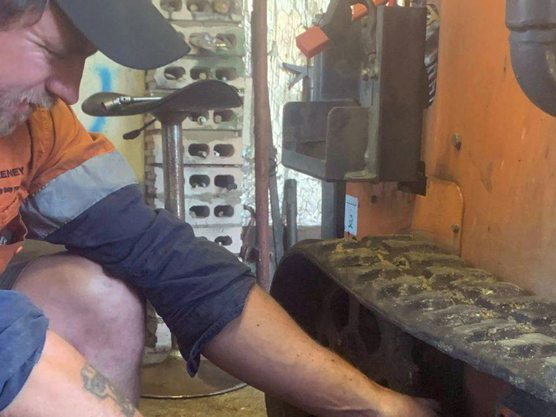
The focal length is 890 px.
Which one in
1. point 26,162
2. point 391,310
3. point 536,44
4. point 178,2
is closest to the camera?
point 536,44

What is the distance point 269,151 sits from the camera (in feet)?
12.8

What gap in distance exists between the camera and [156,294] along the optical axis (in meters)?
1.59

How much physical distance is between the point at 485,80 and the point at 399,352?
51cm

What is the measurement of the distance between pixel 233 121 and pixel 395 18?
2.34 m

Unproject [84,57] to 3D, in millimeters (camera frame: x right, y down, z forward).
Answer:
(-295, -231, 1348)

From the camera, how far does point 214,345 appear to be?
1595 mm

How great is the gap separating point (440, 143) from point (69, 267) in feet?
2.38

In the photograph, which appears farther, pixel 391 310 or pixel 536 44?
pixel 391 310

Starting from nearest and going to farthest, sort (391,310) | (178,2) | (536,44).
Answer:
(536,44), (391,310), (178,2)

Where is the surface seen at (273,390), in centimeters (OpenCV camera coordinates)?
(-1, 33, 160)

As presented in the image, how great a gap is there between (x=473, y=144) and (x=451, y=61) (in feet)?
0.57

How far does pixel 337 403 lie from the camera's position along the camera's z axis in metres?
1.55

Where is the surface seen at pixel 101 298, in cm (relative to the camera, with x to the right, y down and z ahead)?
(-31, 16, 155)

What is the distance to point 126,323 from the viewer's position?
1.58 m

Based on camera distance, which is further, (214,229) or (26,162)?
(214,229)

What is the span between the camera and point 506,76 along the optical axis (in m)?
1.45

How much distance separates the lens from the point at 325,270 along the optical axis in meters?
1.66

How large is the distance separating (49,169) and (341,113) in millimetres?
567

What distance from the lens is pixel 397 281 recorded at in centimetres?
143

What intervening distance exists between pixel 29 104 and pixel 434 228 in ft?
2.62

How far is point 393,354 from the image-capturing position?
5.47 feet
